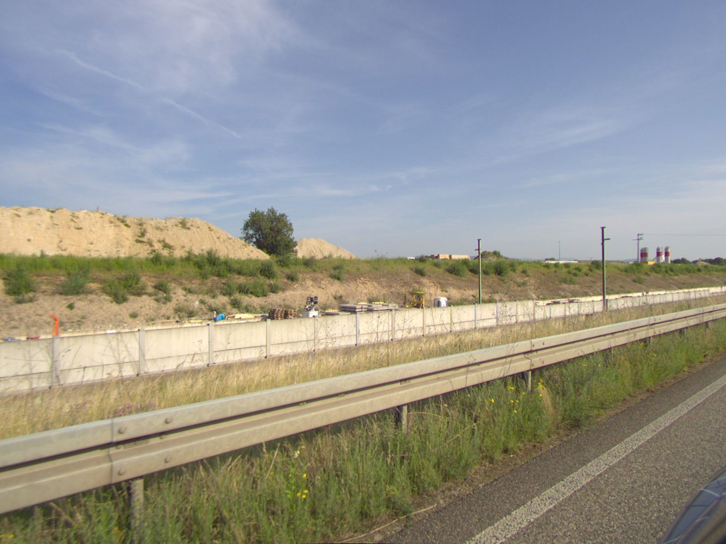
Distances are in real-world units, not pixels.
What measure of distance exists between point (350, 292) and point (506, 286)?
32.3m

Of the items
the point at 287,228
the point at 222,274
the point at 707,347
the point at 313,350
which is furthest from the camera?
the point at 287,228

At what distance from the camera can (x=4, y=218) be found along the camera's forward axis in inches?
2027

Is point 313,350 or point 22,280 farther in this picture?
point 22,280

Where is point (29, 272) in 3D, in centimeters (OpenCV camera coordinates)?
(-2995, 1, 3977)

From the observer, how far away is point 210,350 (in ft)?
56.2

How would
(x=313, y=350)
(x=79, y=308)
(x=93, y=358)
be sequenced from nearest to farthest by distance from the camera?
(x=93, y=358) → (x=313, y=350) → (x=79, y=308)

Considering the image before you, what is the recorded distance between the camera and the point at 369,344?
22.3 metres

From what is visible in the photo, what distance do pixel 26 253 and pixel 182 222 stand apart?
69.7 feet

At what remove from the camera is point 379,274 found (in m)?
64.5

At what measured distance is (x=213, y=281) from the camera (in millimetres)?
48703

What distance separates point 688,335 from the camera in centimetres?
833

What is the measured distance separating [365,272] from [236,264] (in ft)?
61.8

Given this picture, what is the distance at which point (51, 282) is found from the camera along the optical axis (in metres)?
39.4

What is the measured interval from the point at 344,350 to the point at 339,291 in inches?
1388

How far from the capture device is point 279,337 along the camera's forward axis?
19180 mm

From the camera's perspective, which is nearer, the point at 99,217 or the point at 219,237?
the point at 99,217

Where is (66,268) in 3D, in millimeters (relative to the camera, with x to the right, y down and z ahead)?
(-28022, -288, 41786)

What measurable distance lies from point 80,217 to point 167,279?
2211cm

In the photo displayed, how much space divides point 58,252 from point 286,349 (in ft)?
149

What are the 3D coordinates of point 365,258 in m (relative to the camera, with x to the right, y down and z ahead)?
(0.29, -2.06, 69.36)

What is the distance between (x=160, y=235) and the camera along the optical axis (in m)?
61.8

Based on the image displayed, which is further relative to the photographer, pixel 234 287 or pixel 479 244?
pixel 479 244
